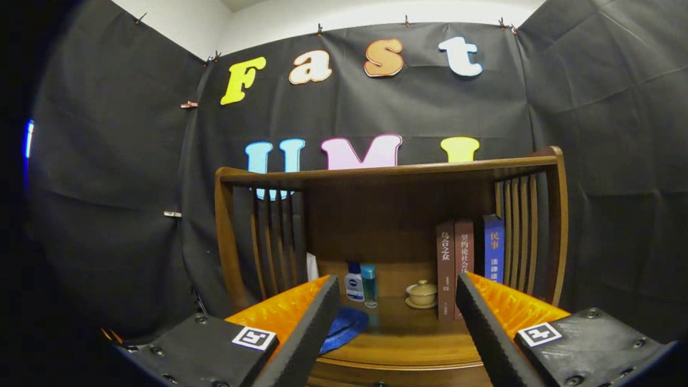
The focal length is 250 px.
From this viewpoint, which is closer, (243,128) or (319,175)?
(319,175)

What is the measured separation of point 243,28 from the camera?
1.61 meters

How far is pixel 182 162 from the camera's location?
4.170 ft

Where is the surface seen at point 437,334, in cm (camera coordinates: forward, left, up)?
(42.3, -17.2, -34.4)

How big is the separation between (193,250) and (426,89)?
1600mm

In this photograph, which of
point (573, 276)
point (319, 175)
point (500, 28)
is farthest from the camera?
point (500, 28)

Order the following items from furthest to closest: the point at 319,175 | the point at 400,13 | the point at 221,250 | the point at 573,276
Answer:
1. the point at 400,13
2. the point at 573,276
3. the point at 221,250
4. the point at 319,175

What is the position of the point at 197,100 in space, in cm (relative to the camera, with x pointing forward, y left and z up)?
(140.8, 104.8, 67.0)

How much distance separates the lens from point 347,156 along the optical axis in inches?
44.18

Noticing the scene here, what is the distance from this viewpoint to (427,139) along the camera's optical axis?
3.393 feet

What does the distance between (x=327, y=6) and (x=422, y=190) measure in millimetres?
1806

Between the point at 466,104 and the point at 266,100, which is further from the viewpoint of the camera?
the point at 266,100

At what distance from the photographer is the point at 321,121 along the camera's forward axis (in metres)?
1.18

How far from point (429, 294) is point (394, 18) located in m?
1.72

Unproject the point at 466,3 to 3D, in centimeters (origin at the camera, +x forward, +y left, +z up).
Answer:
(110.5, -76.3, 151.8)

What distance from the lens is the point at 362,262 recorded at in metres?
0.70

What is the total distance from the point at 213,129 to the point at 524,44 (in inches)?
74.93

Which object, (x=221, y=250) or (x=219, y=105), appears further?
(x=219, y=105)

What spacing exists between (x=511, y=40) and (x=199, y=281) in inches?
96.12

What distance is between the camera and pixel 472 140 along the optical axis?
977mm

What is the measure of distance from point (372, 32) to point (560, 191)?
1.42m

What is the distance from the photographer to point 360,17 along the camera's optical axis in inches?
50.96

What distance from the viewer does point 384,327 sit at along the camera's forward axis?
1.616 ft
